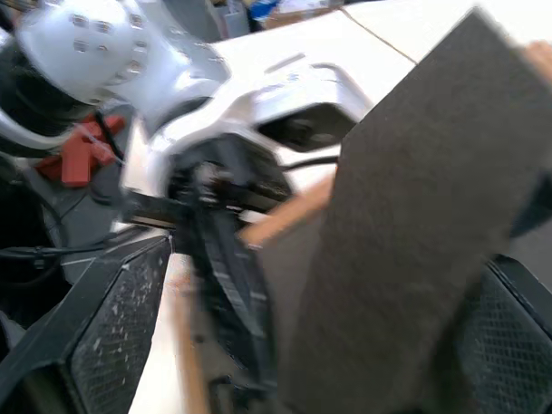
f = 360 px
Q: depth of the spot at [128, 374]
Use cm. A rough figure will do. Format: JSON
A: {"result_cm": 7}
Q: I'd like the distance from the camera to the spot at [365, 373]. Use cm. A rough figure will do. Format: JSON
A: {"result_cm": 9}
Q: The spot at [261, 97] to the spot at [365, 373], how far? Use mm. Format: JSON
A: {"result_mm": 107}
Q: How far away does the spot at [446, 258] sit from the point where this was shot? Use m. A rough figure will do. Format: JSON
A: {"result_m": 0.07}
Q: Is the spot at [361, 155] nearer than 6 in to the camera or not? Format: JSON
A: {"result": true}
